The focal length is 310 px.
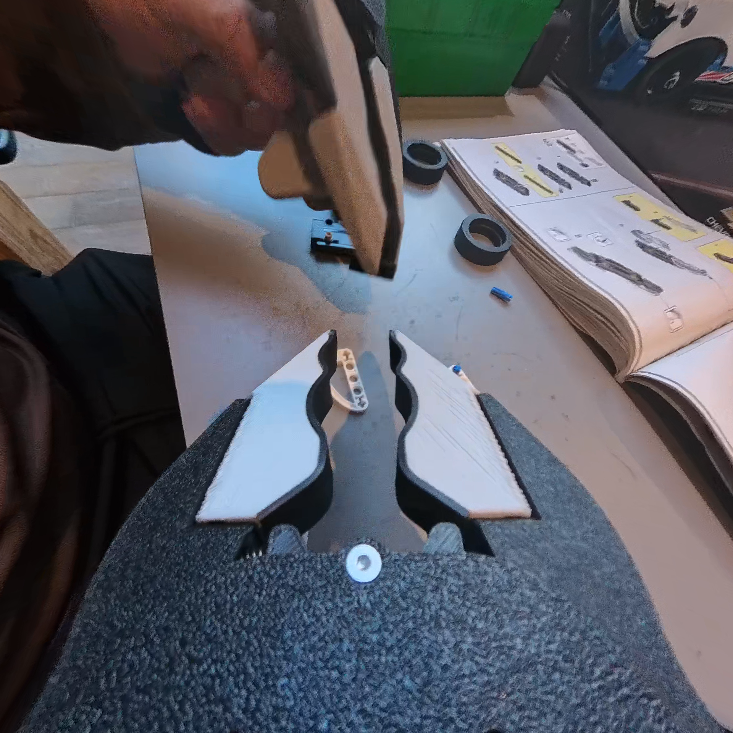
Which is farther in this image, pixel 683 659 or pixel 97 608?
pixel 683 659

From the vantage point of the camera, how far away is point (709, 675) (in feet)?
0.48

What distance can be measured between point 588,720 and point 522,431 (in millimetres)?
54

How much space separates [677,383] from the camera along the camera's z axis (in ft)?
0.61

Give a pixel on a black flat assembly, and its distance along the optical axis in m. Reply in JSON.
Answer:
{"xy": [331, 242], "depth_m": 0.215}

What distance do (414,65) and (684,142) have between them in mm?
286

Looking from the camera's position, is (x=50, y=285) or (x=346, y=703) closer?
(x=346, y=703)

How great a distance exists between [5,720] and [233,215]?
304 millimetres

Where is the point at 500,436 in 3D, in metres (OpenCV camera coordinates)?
(0.036, 0.018, 0.082)

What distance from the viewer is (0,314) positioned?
0.25 m

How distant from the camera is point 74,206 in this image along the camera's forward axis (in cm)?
101.3

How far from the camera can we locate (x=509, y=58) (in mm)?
331

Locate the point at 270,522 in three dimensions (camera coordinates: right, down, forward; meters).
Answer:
(-0.020, 0.032, 0.063)

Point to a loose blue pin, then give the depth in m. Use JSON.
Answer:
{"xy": [500, 294], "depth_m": 0.226}

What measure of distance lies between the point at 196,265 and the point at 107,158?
1437 millimetres

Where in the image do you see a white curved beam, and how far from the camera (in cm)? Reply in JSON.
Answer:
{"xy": [353, 383], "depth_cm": 17.8}

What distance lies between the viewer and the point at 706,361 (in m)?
0.20

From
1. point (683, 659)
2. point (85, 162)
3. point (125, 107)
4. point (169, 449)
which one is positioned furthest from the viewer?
point (85, 162)

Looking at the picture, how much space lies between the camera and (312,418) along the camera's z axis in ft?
0.29

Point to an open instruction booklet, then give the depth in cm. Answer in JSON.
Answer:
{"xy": [619, 254], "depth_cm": 23.6}

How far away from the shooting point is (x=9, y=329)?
0.24 metres
